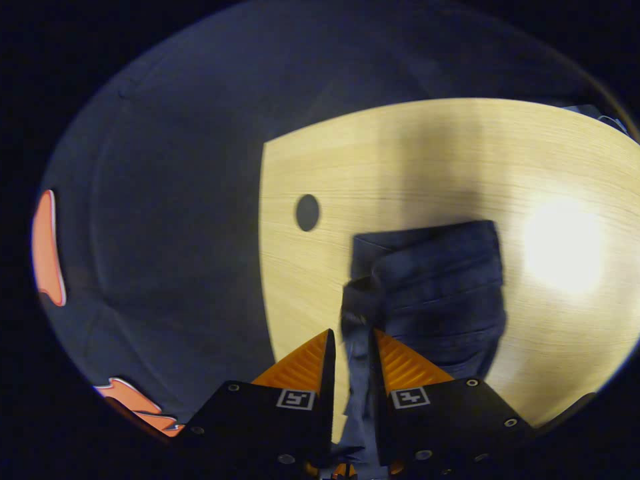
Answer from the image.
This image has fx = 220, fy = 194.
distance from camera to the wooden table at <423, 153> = 6.8 inches
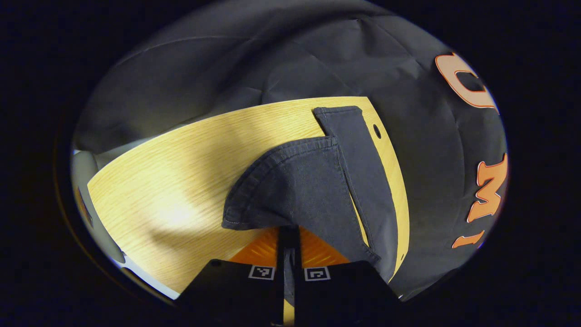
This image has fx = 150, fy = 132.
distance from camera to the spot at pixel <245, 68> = 18.5 inches
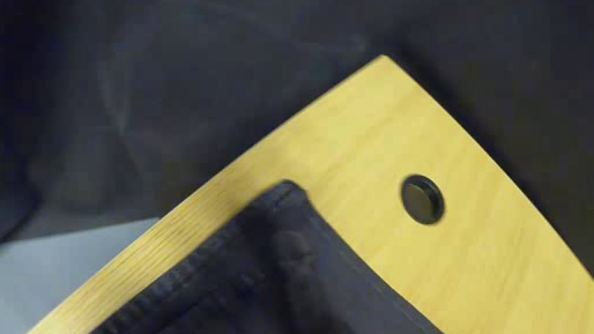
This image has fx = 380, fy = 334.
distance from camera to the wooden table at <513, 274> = 15.0 inches
